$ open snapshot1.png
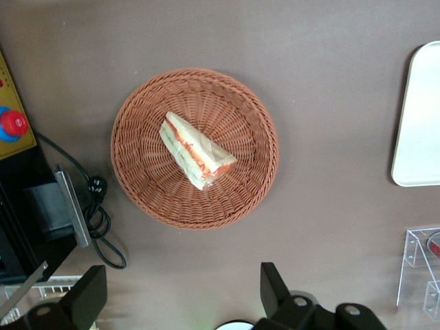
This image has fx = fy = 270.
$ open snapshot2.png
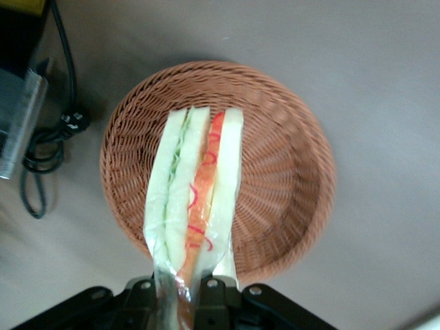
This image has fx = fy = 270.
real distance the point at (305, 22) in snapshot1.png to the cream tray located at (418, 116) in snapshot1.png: 27.1 centimeters.
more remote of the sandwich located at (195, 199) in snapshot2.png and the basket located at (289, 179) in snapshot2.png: The basket.
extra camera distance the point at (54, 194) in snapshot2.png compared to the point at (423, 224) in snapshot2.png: 8.8 centimeters.
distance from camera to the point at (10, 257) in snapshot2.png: 49.1 centimeters.
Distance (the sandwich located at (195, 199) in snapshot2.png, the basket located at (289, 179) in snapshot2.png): 21.9 centimeters.
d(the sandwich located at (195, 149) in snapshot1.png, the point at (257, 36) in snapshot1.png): 21.8 centimeters.
